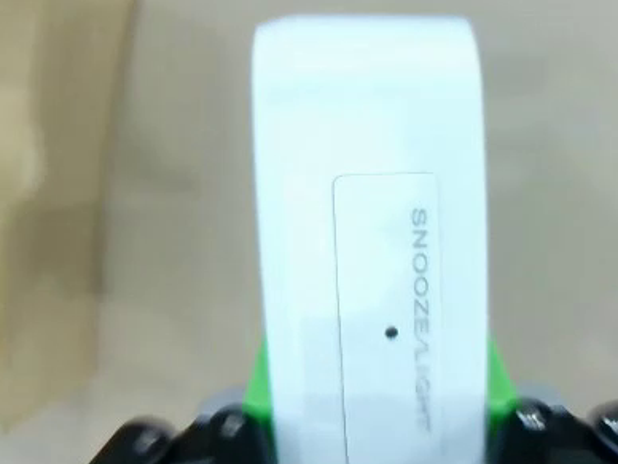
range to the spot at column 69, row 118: 24 cm.
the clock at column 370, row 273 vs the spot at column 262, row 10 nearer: The clock at column 370, row 273.
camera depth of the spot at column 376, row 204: 10 cm.
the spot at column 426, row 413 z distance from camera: 11 cm.
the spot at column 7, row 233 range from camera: 21 cm.
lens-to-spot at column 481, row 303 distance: 11 cm.
